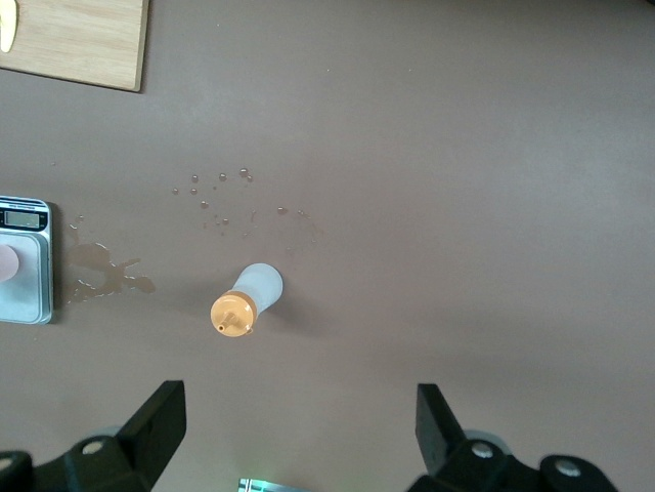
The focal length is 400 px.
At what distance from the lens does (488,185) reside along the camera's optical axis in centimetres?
59.7

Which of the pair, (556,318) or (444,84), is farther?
(556,318)

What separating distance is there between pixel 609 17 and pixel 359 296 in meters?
0.536

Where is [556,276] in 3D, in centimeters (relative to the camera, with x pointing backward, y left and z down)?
(-61.2, -35.2, 4.4)

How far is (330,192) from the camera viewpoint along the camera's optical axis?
610 mm

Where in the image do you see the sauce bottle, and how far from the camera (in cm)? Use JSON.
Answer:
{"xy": [246, 300], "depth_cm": 48.5}

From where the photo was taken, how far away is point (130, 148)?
24.19 inches

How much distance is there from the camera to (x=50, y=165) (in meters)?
0.626

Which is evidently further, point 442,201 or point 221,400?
point 221,400

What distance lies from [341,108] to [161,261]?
1.231 ft

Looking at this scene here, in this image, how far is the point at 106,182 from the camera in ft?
2.052

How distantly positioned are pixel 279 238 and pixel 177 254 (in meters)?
0.170

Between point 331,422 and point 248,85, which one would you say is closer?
point 248,85

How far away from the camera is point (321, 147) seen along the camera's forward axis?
0.600 metres

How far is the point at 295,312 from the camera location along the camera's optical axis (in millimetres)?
643

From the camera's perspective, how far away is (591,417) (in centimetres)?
64.5

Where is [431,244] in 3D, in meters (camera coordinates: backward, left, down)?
(-0.615, -0.157, -0.005)

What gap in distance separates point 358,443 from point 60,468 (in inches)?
25.52
